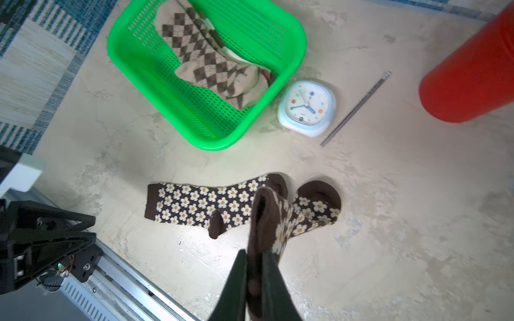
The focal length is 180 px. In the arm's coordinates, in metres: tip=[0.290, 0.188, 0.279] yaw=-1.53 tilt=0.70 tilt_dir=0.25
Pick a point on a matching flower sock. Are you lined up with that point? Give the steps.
Matching flower sock: at (305, 214)
Spot straight below the gripper: (255, 262)
Offset right in the image: about 0.049 m
Offset up in the image: about 0.010 m
Image right, in the arm's axes = (cos(yaw), sin(yaw)) = (cos(-1.53), sin(-1.53)) = (0.041, -0.999)
Image up, in the arm's axes = (-sin(yaw), cos(yaw)) = (0.999, 0.041)
Move = offset right * image right + offset up * image up = 0.049 * (0.041, -0.999) + 0.010 * (0.999, 0.041) = (0.012, -0.049) m
New position = tip + move = (0.290, 0.188) + (0.012, -0.049) = (0.302, 0.139) m
Distance to move = sqrt(0.012^2 + (-0.049)^2) = 0.050 m
Lined up (within 0.02 m)? 0.050 >= 0.02, so no
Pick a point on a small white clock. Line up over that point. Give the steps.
Small white clock: at (307, 107)
Spot straight below the gripper: (255, 262)
Offset right in the image: about 0.060 m
Offset up in the image: about 0.195 m
Image right, in the arm's axes = (cos(yaw), sin(yaw)) = (cos(-1.53), sin(-1.53)) = (0.041, -0.999)
Image up, in the arm's axes = (-sin(yaw), cos(yaw)) = (0.999, 0.041)
Move = offset right * image right + offset up * image up = 0.060 * (0.041, -0.999) + 0.195 * (0.999, 0.041) = (0.197, -0.052) m
New position = tip + move = (0.290, 0.188) + (0.197, -0.052) = (0.487, 0.136) m
Distance to move = sqrt(0.197^2 + (-0.052)^2) = 0.204 m
Lined up before moving (within 0.02 m)? 0.204 >= 0.02, so no
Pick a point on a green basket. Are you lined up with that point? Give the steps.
Green basket: at (212, 145)
Spot straight below the gripper: (255, 262)
Offset right in the image: about -0.101 m
Offset up in the image: about 0.113 m
Image right, in the arm's axes = (cos(yaw), sin(yaw)) = (cos(-1.53), sin(-1.53)) = (0.041, -0.999)
Image up, in the arm's axes = (-sin(yaw), cos(yaw)) = (0.999, 0.041)
Move = offset right * image right + offset up * image up = -0.101 * (0.041, -0.999) + 0.113 * (0.999, 0.041) = (0.109, 0.106) m
New position = tip + move = (0.290, 0.188) + (0.109, 0.106) = (0.399, 0.294) m
Distance to move = sqrt(0.109^2 + 0.106^2) = 0.152 m
Lined up (within 0.02 m)? 0.152 >= 0.02, so no
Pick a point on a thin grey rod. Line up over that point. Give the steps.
Thin grey rod: at (356, 109)
Spot straight below the gripper: (255, 262)
Offset right in the image: about 0.157 m
Offset up in the image: about 0.199 m
Image right, in the arm's axes = (cos(yaw), sin(yaw)) = (cos(-1.53), sin(-1.53)) = (0.041, -0.999)
Image up, in the arm's axes = (-sin(yaw), cos(yaw)) = (0.999, 0.041)
Move = offset right * image right + offset up * image up = 0.157 * (0.041, -0.999) + 0.199 * (0.999, 0.041) = (0.205, -0.149) m
New position = tip + move = (0.290, 0.188) + (0.205, -0.149) = (0.495, 0.039) m
Distance to move = sqrt(0.205^2 + (-0.149)^2) = 0.253 m
Lined up before moving (within 0.02 m)? 0.253 >= 0.02, so no
